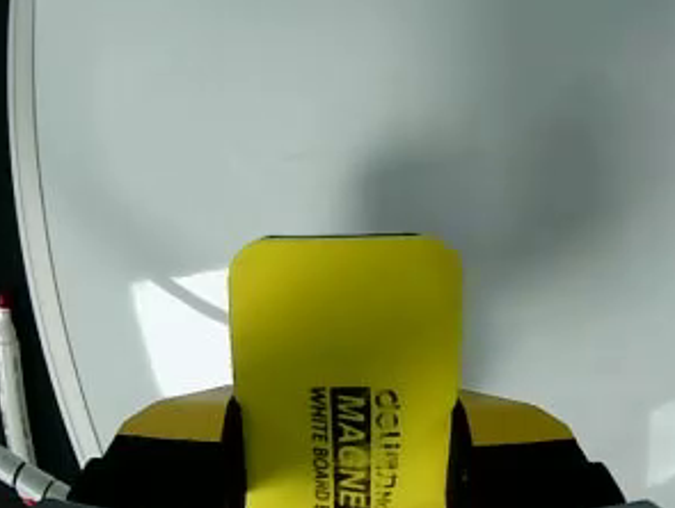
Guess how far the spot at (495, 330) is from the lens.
192 millimetres
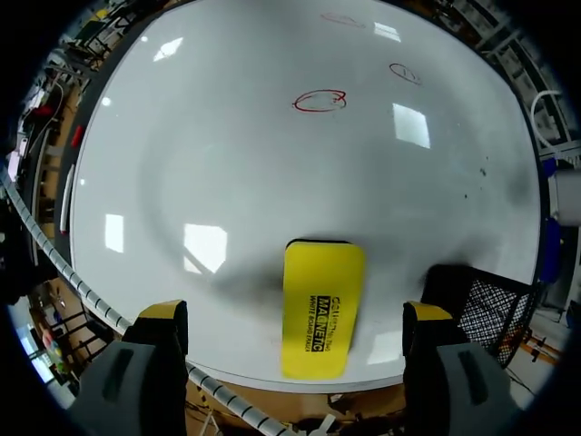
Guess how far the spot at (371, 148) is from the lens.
135 millimetres
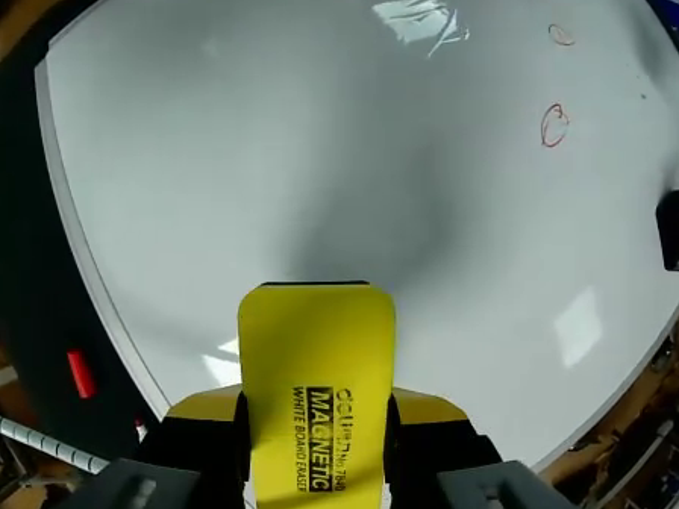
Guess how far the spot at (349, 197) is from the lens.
184 millimetres
